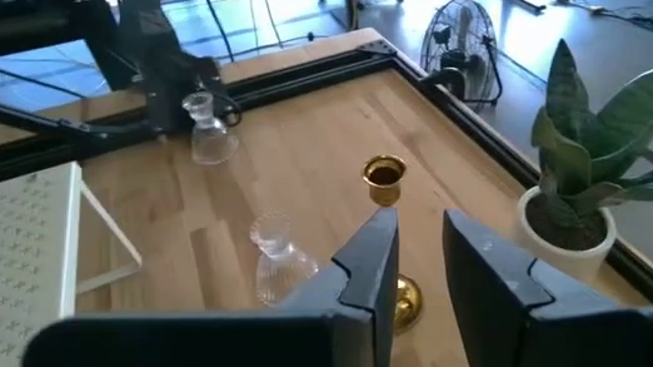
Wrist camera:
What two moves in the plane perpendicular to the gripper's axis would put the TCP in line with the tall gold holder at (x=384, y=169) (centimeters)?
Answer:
Left: 1.4 cm; down: 6.2 cm.
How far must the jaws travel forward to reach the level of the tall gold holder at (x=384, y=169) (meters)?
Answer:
0.185 m.
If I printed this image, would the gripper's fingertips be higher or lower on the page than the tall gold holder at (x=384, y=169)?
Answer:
Lower.
